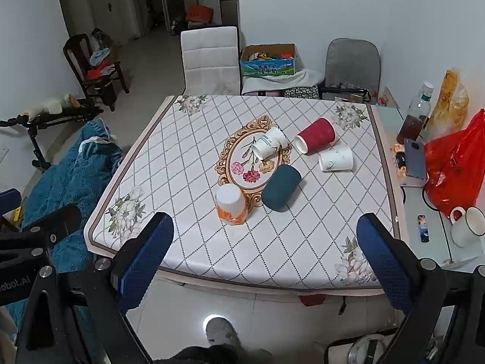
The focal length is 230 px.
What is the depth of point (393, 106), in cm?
124.9
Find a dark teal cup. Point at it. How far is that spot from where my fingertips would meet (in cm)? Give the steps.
Where the fingertips would meet: pixel (266, 212), depth: about 12.9 cm
Dark teal cup: pixel (282, 188), depth: about 59.0 cm
Forward = object depth - fingertip depth = 59.0 - 12.9 = 46.1 cm
Right of the fingertips: about 4.3 cm
Down from the fingertips: about 6.5 cm
Total distance = sqrt(forward^2 + right^2 + down^2) = sqrt(46.1^2 + 4.3^2 + 6.5^2) = 46.8 cm
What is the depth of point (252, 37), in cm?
141.1
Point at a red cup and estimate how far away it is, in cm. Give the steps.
Pixel: (317, 135)
Edge pixels: (299, 152), (333, 126)
Size in pixels = sqrt((333 - 299)^2 + (152 - 126)^2) = 43 px
Physical size: about 14.1 cm
Depth = focal length * physical size / size in pixels = 230 * 14.1 / 43 = 75.4 cm
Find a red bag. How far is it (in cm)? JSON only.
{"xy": [457, 165], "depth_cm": 49.7}
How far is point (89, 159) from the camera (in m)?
0.98
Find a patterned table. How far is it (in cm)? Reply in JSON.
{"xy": [176, 150], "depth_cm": 75.7}
